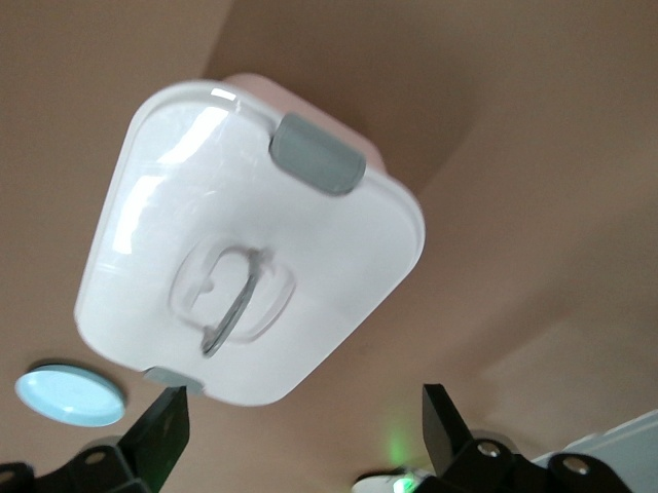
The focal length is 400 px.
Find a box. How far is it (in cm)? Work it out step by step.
Pixel: (185, 205)
Edge pixels: (106, 196), (373, 309)
Size in the image = sqrt((373 - 106)^2 + (309 - 196)^2) = 290 px
True size: about 23.7 cm
Depth = focal length * true size / size in the image = 400 * 23.7 / 290 = 32.7 cm
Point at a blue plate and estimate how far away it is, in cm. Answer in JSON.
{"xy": [71, 394], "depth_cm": 74.3}
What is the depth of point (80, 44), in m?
0.375
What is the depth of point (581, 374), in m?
0.658
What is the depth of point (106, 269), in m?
0.343
